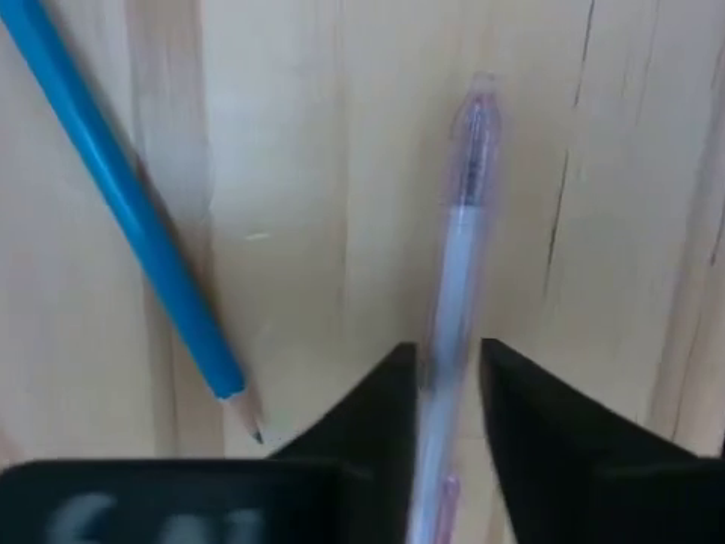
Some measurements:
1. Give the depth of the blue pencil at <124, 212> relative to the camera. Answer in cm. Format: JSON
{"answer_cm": 9.7}
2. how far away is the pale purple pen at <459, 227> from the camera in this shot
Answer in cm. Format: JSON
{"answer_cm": 10.3}
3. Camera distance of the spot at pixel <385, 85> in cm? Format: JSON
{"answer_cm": 9.6}
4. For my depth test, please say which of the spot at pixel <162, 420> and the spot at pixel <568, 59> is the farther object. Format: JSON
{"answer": "spot at pixel <162, 420>"}
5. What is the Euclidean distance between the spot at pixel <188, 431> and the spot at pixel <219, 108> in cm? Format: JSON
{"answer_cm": 7.2}
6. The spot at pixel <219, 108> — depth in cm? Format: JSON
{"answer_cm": 9.8}
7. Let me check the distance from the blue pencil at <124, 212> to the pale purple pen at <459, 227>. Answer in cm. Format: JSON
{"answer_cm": 6.6}
